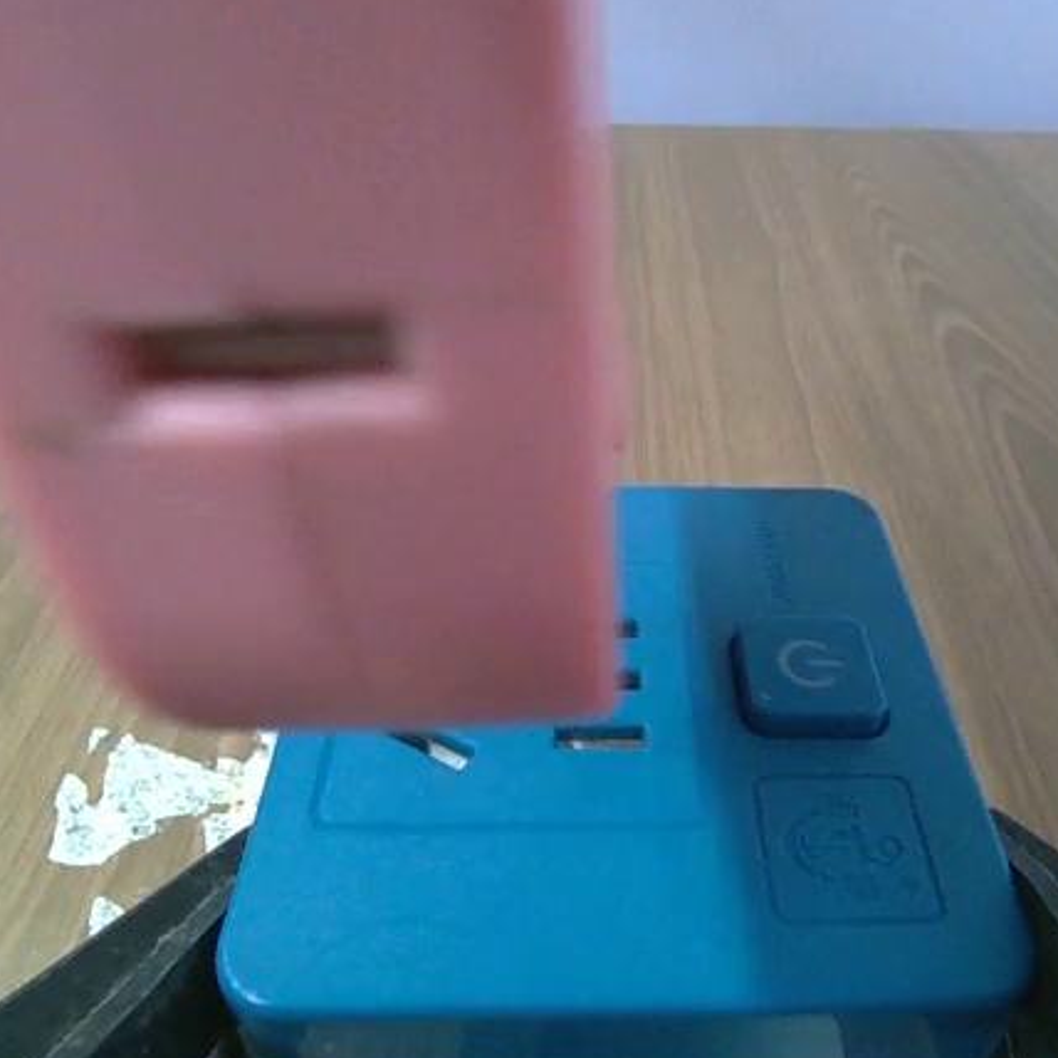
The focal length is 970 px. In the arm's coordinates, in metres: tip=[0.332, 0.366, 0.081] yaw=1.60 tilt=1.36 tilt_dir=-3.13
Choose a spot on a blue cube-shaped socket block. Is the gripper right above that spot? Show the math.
Blue cube-shaped socket block: at (666, 915)
Going straight down, the gripper lands at: (621, 875)
Gap right in the image ≈ 0.001 m
Gap up in the image ≈ -0.018 m
Image right, in the arm's axes = (cos(yaw), sin(yaw)) = (cos(1.60), sin(1.60)) = (-0.029, 1.000)
Image up, in the arm's axes = (-sin(yaw), cos(yaw)) = (-1.000, -0.029)
Move = gap right · image right + gap up · image up = 0.001 · (-0.029, 1.000) + (-0.018) · (-1.000, -0.029) = (0.018, 0.002) m
Goal = tip + move = (0.332, 0.366) + (0.018, 0.002) = (0.350, 0.368) m
Distance to move = √(0.018² + 0.002²) = 0.018 m
Lined up (within 0.02 m)? 0.018 < 0.02, so yes
